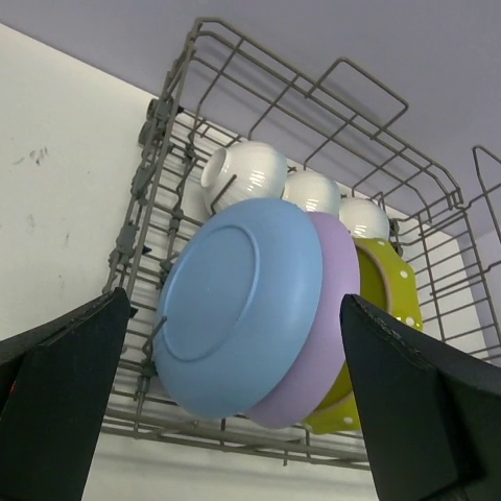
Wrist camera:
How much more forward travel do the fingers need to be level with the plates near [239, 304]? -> 0.081 m
